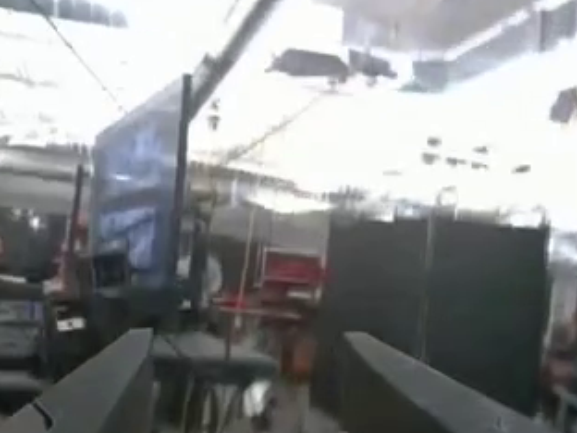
### Which is nearer to the camera, would you say: the surface at 415,143 or the surface at 531,361? Use a full sentence.
Of the two, the surface at 415,143 and the surface at 531,361, the one nearest the camera is the surface at 531,361.

### how about the surface at 478,150, is it farther than 30 feet from the camera
No.

### How long would a straight line from the surface at 41,50 to the surface at 531,361 be, in feet? Use a full sentence.
Measured point to point, the surface at 41,50 and the surface at 531,361 are 14.1 feet apart.

### Please tell me the depth of the surface at 444,161 as seen from the camera. [feet] Use a full sentence.
Along the camera's viewing axis, the surface at 444,161 is 17.5 feet out.

### What distance separates the surface at 41,50 from the camera, in feet? Use a full sentence.
The camera is separated from the surface at 41,50 by 15.7 feet.

### Depth reading at the surface at 527,36, in feet? Use a full sentence.
In this image, the depth of the surface at 527,36 is roughly 17.4 feet.

### I'd like to know the distance between the surface at 478,150 and the surface at 527,36. [feet] Use a full sentence.
distance from the surface at 478,150 to the surface at 527,36 is roughly 3.2 feet

### Depth of the surface at 413,208 from the viewer, in feet? Use a full sentence.
The surface at 413,208 lies at roughly 17.3 feet from the camera.

